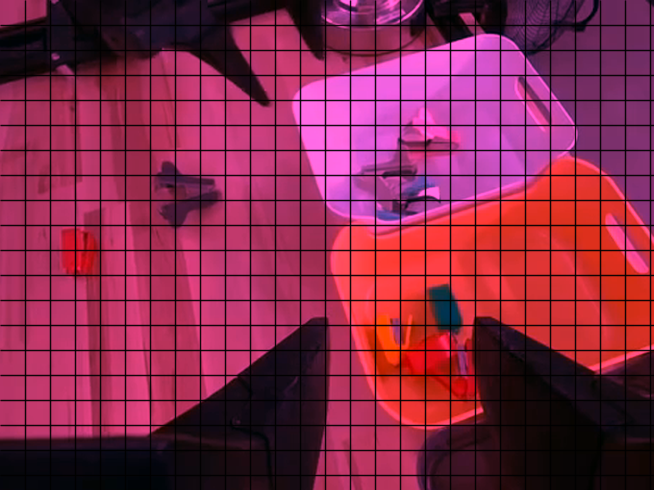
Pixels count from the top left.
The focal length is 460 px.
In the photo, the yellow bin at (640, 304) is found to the right of the gripper.
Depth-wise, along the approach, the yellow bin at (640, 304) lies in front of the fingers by 18.7 cm.
